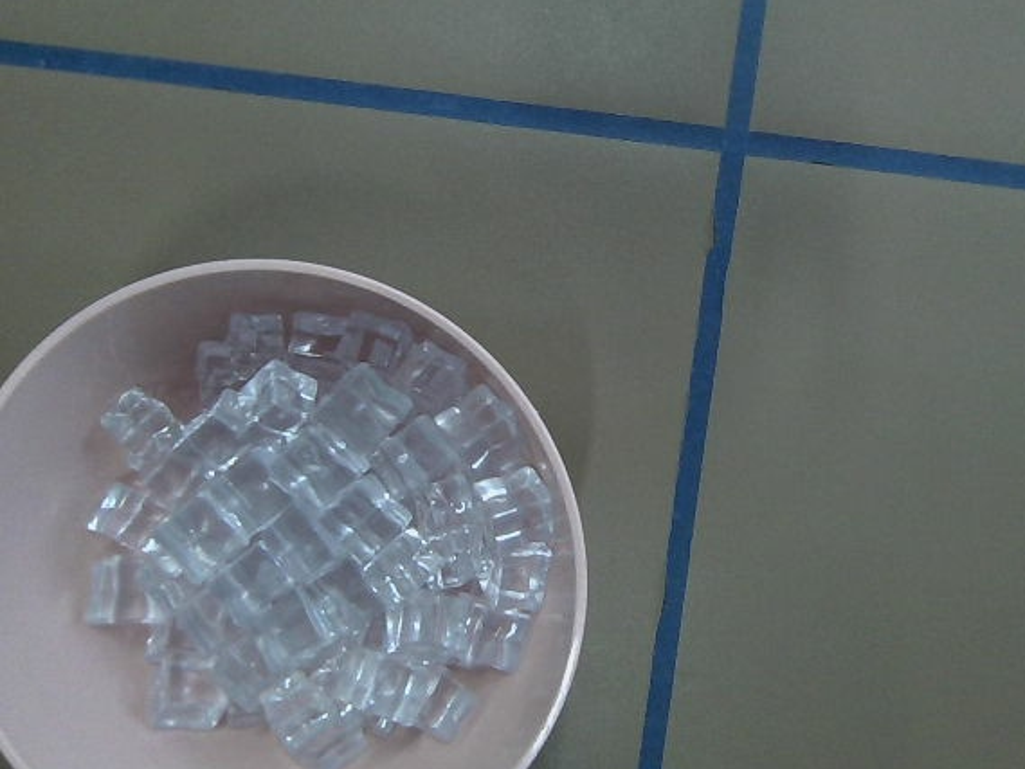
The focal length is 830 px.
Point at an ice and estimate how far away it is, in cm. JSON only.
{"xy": [190, 701], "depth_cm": 31.5}
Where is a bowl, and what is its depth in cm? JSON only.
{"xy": [78, 737], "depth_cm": 28.8}
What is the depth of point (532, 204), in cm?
34.9
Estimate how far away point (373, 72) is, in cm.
34.6
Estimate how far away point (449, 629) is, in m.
0.308
